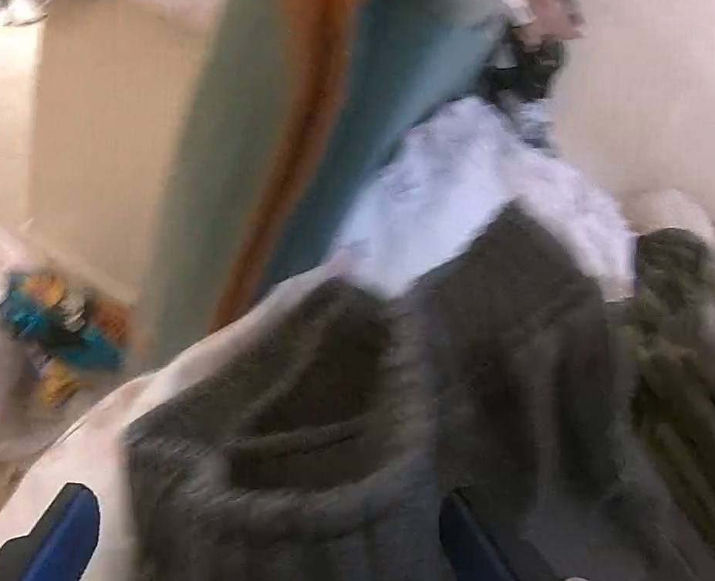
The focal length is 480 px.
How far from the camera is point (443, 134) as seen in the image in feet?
1.731

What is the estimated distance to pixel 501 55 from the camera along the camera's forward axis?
92.2 centimetres

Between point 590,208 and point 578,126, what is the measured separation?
46.9 cm

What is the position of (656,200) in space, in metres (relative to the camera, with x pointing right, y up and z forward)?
(0.738, 0.245, 0.985)

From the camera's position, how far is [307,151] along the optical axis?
17.2 centimetres

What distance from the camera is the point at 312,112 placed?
6.32 inches

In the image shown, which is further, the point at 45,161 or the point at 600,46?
the point at 600,46

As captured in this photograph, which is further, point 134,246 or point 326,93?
point 134,246

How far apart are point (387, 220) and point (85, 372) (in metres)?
0.435

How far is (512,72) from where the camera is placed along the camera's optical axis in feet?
3.090

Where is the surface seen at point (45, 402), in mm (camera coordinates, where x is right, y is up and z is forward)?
(-367, -124, 465)

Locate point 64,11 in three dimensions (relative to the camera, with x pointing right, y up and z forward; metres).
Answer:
(-0.272, 0.302, 0.357)

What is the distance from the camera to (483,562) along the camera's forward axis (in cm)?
8.1

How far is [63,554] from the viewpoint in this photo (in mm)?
72

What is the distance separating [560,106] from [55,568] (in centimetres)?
137.4

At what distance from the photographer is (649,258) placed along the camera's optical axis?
0.311 m

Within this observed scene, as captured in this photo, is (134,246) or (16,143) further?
(16,143)

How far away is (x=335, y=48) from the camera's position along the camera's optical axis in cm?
14.3

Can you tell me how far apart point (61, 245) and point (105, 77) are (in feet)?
0.902

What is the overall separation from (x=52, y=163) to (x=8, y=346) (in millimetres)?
232

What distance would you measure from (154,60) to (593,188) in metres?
0.972

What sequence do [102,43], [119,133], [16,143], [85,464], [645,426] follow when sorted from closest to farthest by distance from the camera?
[85,464] → [645,426] → [102,43] → [119,133] → [16,143]

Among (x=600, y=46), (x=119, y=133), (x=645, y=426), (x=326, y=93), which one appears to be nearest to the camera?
(x=326, y=93)
